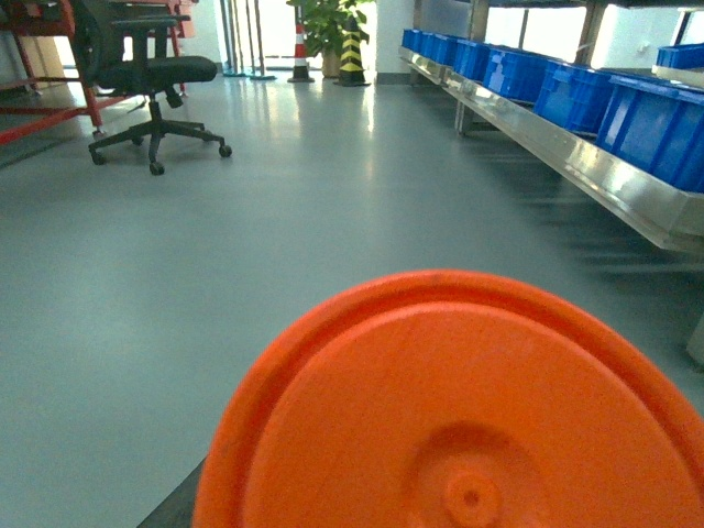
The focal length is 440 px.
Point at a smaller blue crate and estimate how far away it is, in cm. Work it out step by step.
Pixel: (651, 129)
Edge pixels: (648, 172), (670, 83)
Span in pixels = sqrt((670 - 648)^2 + (172 - 83)^2) = 92 px
Physical span ≈ 17.2 cm
Depth = focal length * physical span / span in pixels = 440 * 17.2 / 92 = 82.3 cm
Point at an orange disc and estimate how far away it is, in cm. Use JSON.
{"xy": [433, 398], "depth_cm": 7.7}
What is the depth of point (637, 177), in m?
0.877
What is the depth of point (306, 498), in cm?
7.5
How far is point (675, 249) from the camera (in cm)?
84.4
